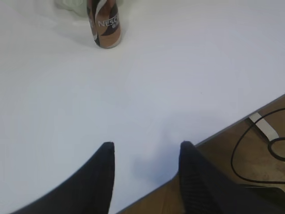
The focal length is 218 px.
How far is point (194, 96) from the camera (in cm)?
39.1
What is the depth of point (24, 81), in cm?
41.8
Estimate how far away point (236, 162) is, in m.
1.074
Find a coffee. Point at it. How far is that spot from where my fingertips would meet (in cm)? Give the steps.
Where the fingertips would meet: at (146, 157), depth ≈ 12.0 cm
Coffee: at (105, 24), depth ≈ 40.7 cm
Ahead = object depth − fingertip depth = 40.7 − 12.0 = 28.7 cm
Right of the fingertips ≈ -7.1 cm
Down from the fingertips ≈ -17.0 cm
Straight-line distance = √(ahead² + right² + down²) = √(28.7² + (-7.1)² + (-17.0)²) = 34.1 cm
